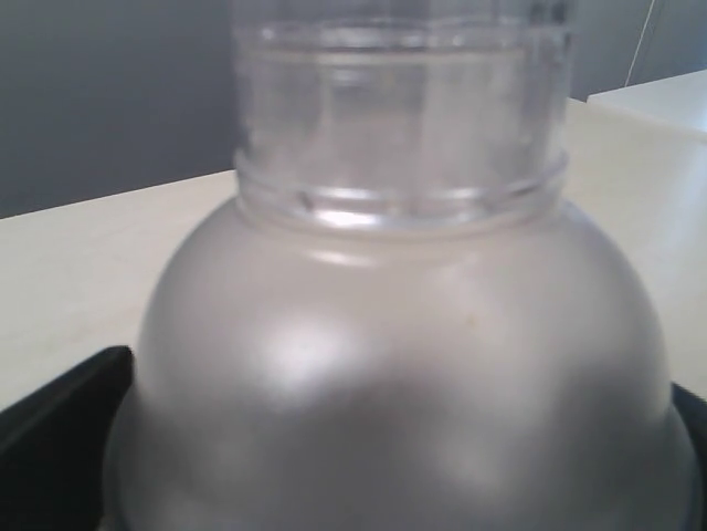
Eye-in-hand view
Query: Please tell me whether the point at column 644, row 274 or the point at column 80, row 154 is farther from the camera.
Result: the point at column 80, row 154
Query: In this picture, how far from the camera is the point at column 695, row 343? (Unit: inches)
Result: 14.1 inches
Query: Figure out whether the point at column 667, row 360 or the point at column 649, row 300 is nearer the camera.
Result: the point at column 667, row 360
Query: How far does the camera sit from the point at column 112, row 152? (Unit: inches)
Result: 30.8 inches
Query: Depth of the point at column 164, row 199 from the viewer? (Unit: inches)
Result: 19.5 inches
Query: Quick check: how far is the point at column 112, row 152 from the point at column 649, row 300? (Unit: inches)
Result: 27.5 inches
